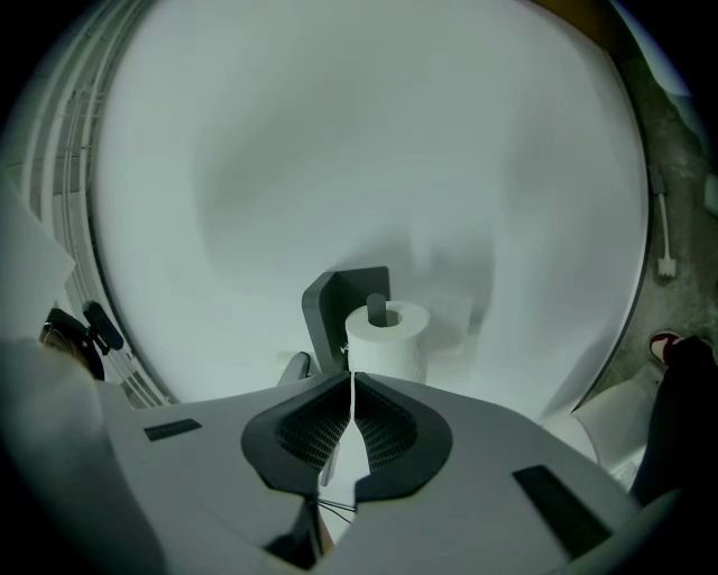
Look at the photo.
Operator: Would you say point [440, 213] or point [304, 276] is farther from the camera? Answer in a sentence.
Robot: That would be point [304, 276].
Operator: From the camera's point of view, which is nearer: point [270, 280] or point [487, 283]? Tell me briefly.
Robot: point [487, 283]
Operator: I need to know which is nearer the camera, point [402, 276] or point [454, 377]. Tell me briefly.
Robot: Point [402, 276], it seems.
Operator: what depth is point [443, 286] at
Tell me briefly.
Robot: Roughly 0.234 m.
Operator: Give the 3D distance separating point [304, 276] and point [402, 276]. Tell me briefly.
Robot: About 0.146 m.
